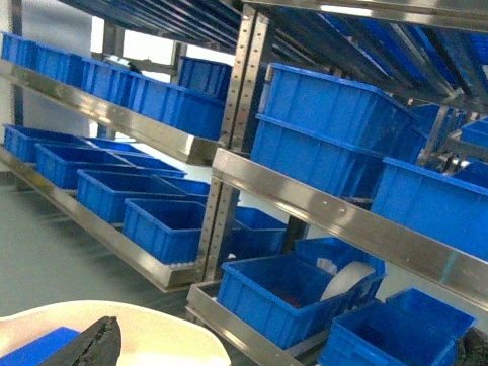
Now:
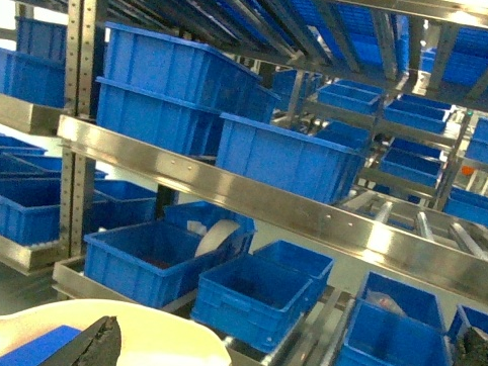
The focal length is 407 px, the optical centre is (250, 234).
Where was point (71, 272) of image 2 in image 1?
[204, 296]
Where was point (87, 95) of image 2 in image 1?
[242, 129]
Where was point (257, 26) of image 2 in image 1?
[420, 64]
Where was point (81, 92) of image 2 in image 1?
[237, 126]
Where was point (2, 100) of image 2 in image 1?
[167, 131]
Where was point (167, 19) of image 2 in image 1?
[321, 57]
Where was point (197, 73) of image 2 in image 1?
[361, 114]
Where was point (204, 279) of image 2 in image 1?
[336, 325]
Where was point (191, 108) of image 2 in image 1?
[350, 149]
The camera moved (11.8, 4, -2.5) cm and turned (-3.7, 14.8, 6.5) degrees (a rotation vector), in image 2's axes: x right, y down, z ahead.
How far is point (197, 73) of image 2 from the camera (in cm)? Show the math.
In image 1: (361, 114)
Lens distortion: small
With the camera's turn undone = (361, 114) rotated by (3.7, -14.8, -6.5) degrees = (239, 83)
Shift in x = 239 − 197 = 42 px
Pixels from centre = 239 − 250 = -11 px
Depth = (focal length × move right − pixels from centre × move ahead) / shift = (407 × 11.8 − (-11) × (-2.5)) / 42 = (4802.6 − 27.5) / 42 = 4775.1 / 42 = 113.7 cm
